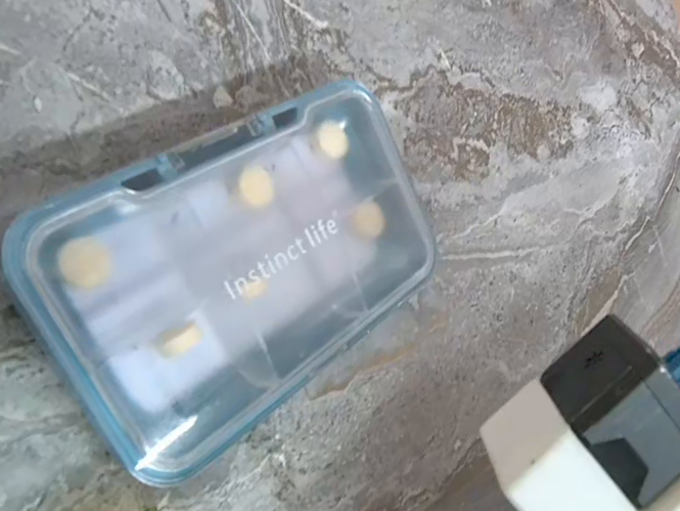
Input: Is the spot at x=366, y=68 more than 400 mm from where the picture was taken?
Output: no
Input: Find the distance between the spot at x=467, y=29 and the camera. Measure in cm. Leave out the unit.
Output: 29.0
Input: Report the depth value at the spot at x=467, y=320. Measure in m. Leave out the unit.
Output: 0.270
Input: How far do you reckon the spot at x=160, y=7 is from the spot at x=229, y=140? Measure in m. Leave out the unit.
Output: 0.044
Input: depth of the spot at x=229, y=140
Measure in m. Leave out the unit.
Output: 0.197
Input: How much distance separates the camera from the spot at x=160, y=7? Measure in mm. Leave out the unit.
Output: 213
